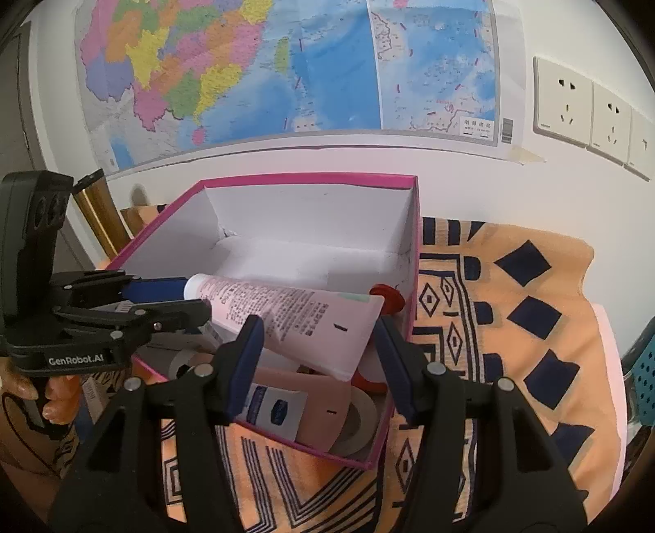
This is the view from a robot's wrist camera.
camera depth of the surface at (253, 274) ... 315 millimeters
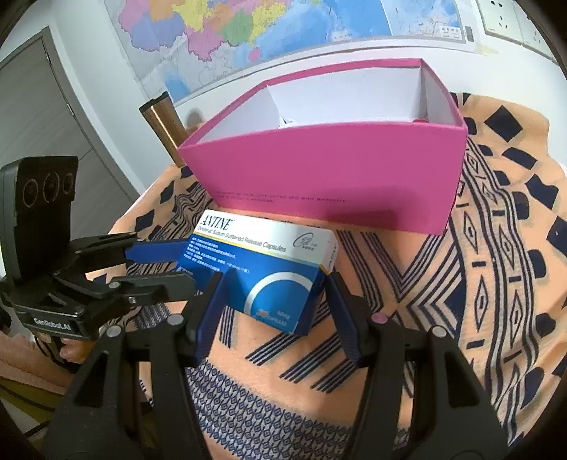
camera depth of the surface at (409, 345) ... 60 millimeters
